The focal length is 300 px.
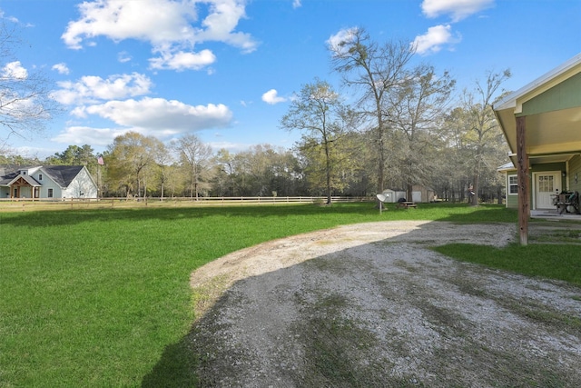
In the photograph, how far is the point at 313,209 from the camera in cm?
2039

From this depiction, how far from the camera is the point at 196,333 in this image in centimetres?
323

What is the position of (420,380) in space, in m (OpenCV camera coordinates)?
(1.02, 1.45, 2.30)

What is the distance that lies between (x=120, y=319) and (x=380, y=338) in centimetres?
298

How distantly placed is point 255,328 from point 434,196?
43619mm

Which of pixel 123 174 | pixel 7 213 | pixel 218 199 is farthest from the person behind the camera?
pixel 123 174

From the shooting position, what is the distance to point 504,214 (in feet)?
48.9

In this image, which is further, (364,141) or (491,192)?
(491,192)

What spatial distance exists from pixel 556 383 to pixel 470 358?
554 mm

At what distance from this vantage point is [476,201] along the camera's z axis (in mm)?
23594

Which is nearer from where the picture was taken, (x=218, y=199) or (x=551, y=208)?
(x=551, y=208)

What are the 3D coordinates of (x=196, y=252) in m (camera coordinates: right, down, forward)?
(-2.25, 1.39, 7.08)

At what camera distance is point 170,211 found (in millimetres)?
18125

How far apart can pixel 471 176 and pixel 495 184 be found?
2.18m

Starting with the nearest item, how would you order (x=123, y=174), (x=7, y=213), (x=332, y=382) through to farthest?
(x=332, y=382), (x=7, y=213), (x=123, y=174)

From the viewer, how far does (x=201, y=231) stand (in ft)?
32.7

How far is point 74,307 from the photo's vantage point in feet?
12.5

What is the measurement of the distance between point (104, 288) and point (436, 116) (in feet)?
65.6

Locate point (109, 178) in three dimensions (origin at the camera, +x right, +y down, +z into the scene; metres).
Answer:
(-26.66, -2.27, 43.47)

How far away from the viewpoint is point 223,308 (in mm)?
3828

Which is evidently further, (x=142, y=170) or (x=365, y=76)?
(x=142, y=170)

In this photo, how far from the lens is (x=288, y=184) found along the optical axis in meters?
52.3

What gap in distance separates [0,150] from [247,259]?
11692 mm
